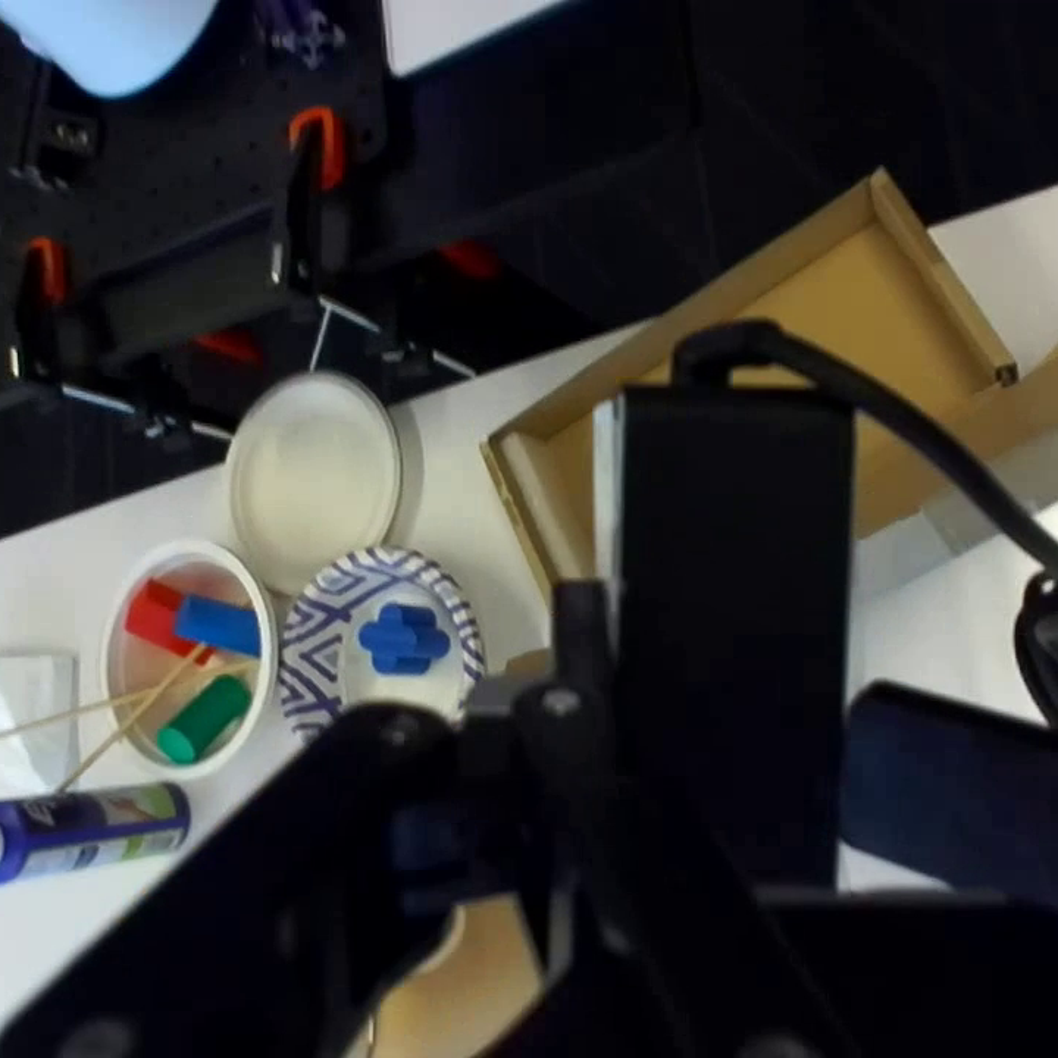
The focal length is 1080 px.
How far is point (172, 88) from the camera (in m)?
0.61
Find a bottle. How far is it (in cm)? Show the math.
Position in the image: (37, 835)
Opposite edges: (45, 797), (59, 872)
Apparent size = sqrt((59 - 45)^2 + (872 - 797)^2) = 76 px
Real size: about 4.8 cm
Depth = focal length * real size / apparent size = 1080 * 4.8 / 76 = 68.2 cm
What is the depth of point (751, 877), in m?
0.14
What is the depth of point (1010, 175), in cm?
133.3
